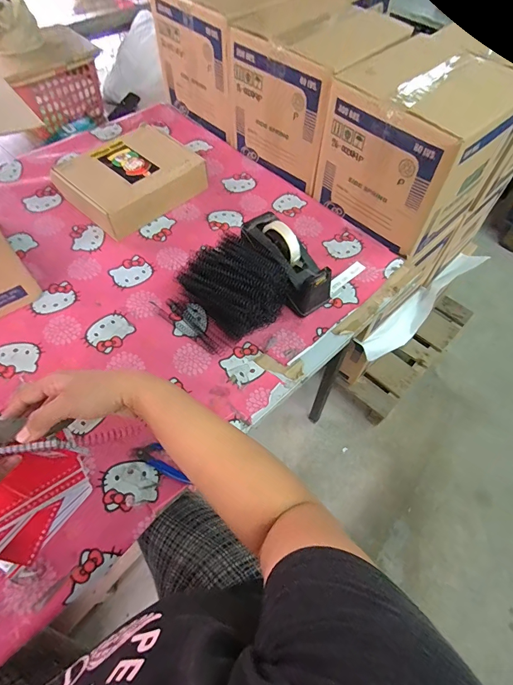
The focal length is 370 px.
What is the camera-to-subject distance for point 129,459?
1.876 feet

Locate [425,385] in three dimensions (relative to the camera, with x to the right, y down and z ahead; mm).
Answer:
(673, 175, 1434)

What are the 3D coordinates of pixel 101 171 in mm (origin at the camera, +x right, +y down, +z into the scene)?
(-340, -374, 855)

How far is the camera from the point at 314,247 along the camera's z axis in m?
0.819

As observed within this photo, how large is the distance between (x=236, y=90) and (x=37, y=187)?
1.735ft

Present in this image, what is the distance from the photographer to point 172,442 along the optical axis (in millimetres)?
378

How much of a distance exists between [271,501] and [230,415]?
0.275 m

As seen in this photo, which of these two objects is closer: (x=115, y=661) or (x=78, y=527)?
(x=115, y=661)

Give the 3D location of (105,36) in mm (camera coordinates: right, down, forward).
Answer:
(-682, -1382, 1785)

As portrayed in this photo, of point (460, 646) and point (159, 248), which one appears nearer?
point (159, 248)

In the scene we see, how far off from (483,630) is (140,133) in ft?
5.424

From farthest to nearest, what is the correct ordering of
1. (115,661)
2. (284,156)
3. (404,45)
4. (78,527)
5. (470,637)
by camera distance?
(470,637) → (284,156) → (404,45) → (78,527) → (115,661)

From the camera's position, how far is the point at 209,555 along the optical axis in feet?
1.719

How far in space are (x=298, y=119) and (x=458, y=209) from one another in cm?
41.3

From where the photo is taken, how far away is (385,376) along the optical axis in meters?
1.334

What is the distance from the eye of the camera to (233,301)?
2.242 feet

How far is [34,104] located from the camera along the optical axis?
59.02 inches

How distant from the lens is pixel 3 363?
2.172 feet

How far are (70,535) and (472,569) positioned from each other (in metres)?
1.234

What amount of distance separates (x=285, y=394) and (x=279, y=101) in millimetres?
643

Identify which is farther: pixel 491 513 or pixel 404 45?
pixel 491 513

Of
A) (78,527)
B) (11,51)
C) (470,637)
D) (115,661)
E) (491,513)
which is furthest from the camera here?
(11,51)

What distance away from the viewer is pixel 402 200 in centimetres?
73.3
